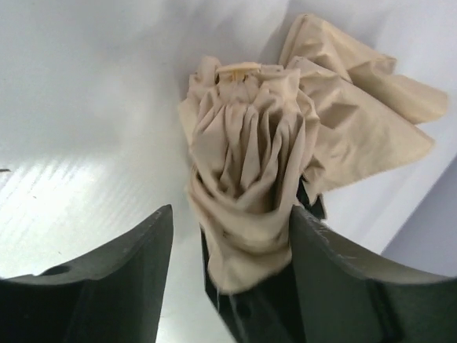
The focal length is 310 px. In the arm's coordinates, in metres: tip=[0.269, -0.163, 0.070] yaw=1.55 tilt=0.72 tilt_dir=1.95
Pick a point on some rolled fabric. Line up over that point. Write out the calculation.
Rolled fabric: at (248, 167)
Going straight down, the gripper lands at: (168, 158)
Error right in the picture ≈ 0.010 m
Error up in the picture ≈ 0.022 m (measured parallel to the ground, though from here the point appears below the landing spot)
Picture right, in the arm's axes = (cos(yaw), sin(yaw)) = (cos(1.55), sin(1.55)) = (0.021, 1.000)
Picture up, in the arm's axes = (-sin(yaw), cos(yaw)) = (-1.000, 0.021)
Move = error right × picture right + error up × picture up = 0.010 × (0.021, 1.000) + 0.022 × (-1.000, 0.021) = (-0.022, 0.010) m
Target = tip + move = (0.269, -0.163) + (-0.022, 0.010) = (0.247, -0.153) m
Distance to move = √((-0.022)² + 0.010²) = 0.024 m
Lined up to begin with (within 0.02 m)? 0.024 ≥ 0.02, so no
